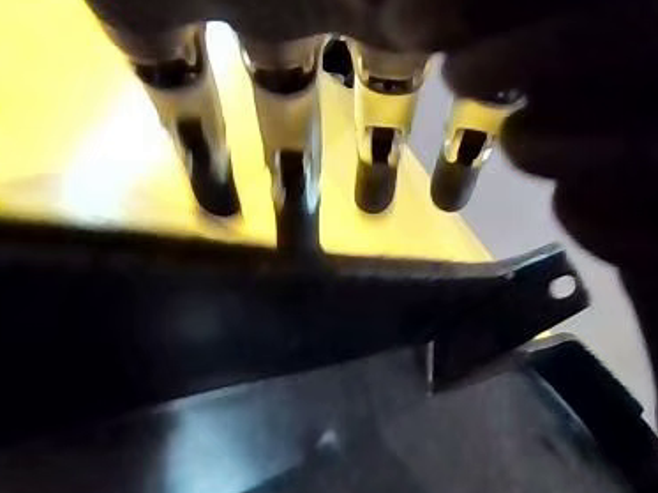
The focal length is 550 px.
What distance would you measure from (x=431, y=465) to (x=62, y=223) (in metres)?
0.102

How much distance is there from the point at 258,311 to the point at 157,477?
0.032 metres

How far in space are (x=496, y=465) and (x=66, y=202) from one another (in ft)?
0.473

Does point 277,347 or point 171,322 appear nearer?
point 171,322

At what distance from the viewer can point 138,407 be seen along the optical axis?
90 millimetres

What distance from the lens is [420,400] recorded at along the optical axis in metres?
0.149

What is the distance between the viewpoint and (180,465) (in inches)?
3.53

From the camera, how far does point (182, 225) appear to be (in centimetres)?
19.6

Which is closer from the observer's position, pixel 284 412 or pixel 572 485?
pixel 284 412

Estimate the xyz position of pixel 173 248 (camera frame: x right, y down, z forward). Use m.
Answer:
(-0.020, 0.000, 0.072)

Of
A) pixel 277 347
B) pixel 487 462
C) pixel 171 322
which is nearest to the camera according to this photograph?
pixel 171 322

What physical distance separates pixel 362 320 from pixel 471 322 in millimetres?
54

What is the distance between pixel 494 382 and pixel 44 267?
159 millimetres

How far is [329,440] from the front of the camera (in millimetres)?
115

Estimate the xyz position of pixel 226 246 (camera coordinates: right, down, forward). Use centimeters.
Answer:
(-1.5, 0.0, 8.3)

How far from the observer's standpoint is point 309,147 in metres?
0.113

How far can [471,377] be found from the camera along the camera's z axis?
0.531 feet

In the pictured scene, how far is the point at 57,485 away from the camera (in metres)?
0.077

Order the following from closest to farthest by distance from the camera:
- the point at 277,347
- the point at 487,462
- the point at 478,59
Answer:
1. the point at 478,59
2. the point at 277,347
3. the point at 487,462

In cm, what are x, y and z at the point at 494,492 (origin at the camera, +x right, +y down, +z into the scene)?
(4.4, 6.5, 13.7)

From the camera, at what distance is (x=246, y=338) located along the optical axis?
94mm

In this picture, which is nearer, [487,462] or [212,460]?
[212,460]
